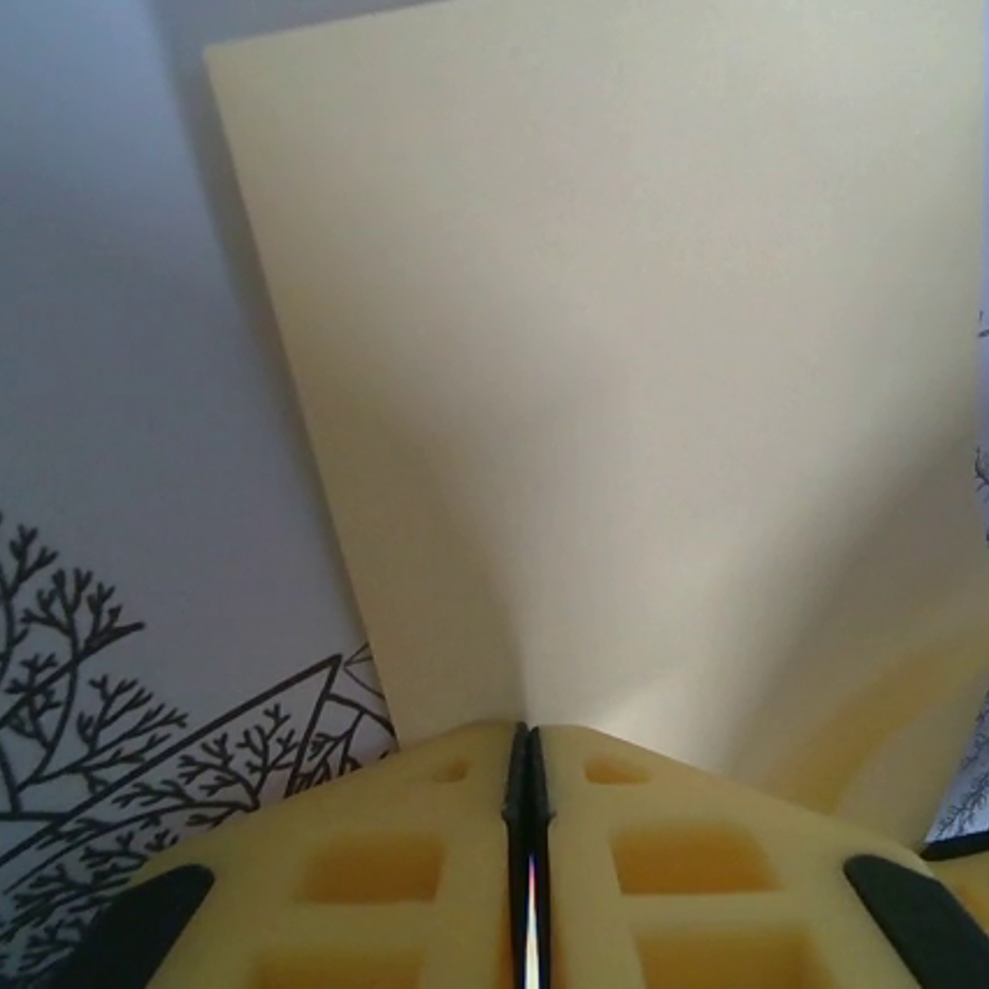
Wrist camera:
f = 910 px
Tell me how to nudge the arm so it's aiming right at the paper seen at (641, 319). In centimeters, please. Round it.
1 cm right, 4 cm up.
